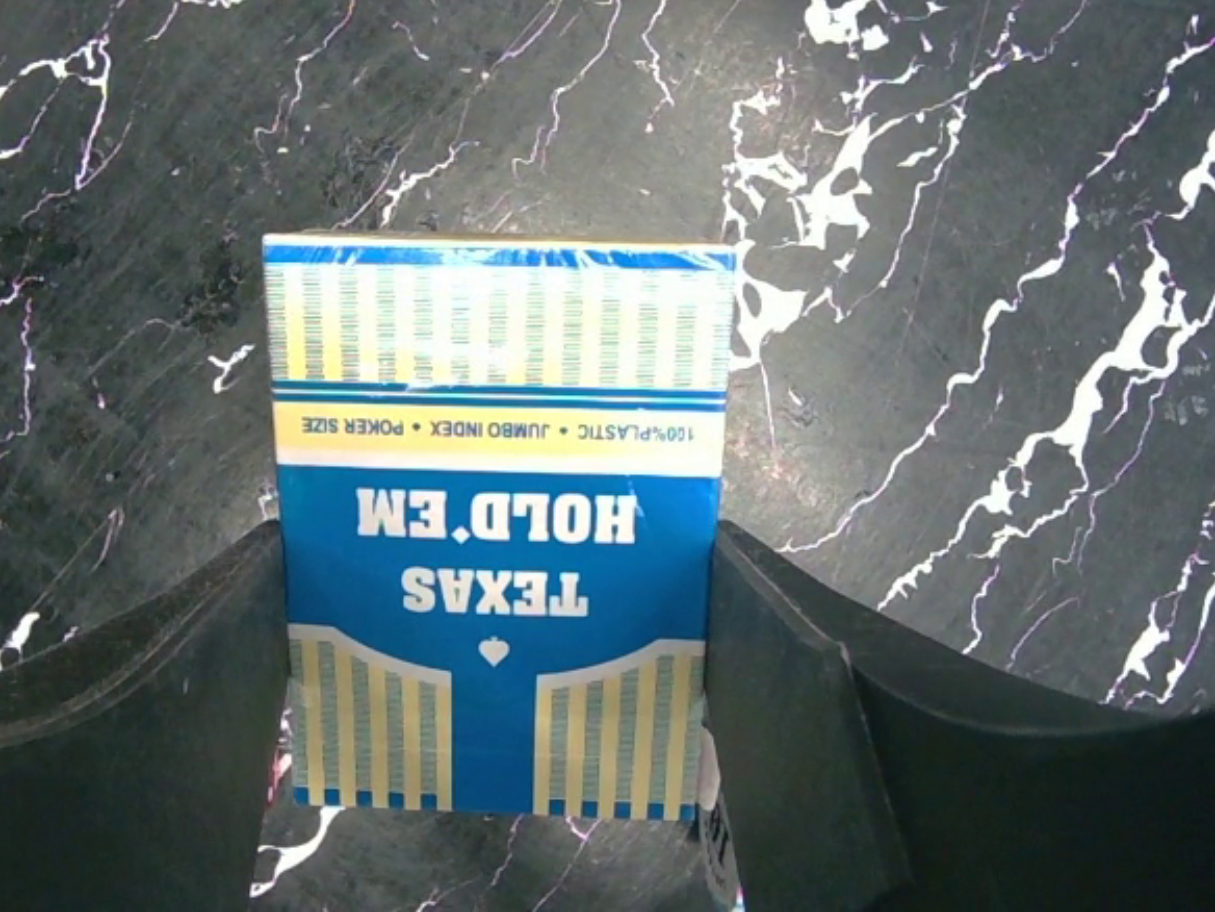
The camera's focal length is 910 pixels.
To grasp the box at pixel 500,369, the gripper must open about 6.3cm.
